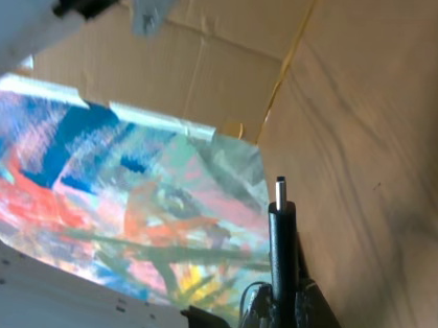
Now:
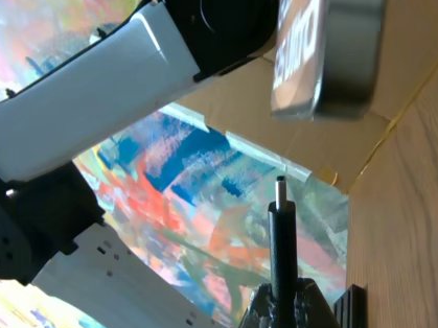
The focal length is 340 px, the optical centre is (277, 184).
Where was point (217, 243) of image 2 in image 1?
[133, 228]
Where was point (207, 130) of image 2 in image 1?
[86, 105]
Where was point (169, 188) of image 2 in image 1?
[59, 182]
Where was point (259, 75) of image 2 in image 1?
[131, 30]
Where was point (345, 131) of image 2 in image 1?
[240, 78]
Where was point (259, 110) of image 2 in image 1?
[144, 71]
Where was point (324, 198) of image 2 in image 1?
[235, 154]
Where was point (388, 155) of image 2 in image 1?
[288, 95]
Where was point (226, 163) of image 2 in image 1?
[119, 139]
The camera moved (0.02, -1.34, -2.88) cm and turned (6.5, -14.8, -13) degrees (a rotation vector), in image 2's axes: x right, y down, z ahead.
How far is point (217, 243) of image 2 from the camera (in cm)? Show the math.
Match in image 1: (133, 228)
Lens distortion: small
With the camera's turn undone = (133, 228) rotated by (-6.5, 14.8, 13) degrees = (216, 241)
Shift in y = 241 − 243 = -2 px, too small to triangulate
Depth ≈ 107.9 cm
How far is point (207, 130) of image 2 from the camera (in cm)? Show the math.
Match in image 1: (86, 105)
Lens distortion: small
With the camera's turn undone = (86, 105) rotated by (-6.5, 14.8, 13) degrees = (207, 123)
Shift in y = 123 − 130 = -7 px, too small to triangulate
Depth ≈ 88.0 cm
